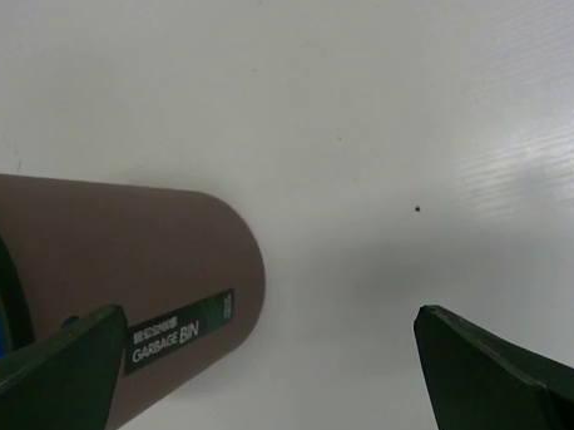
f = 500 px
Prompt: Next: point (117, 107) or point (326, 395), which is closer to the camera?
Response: Point (326, 395)

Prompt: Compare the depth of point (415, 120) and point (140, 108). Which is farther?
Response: Point (140, 108)

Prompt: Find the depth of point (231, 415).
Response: Around 44.5 cm

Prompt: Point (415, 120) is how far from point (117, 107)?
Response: Around 28.8 cm

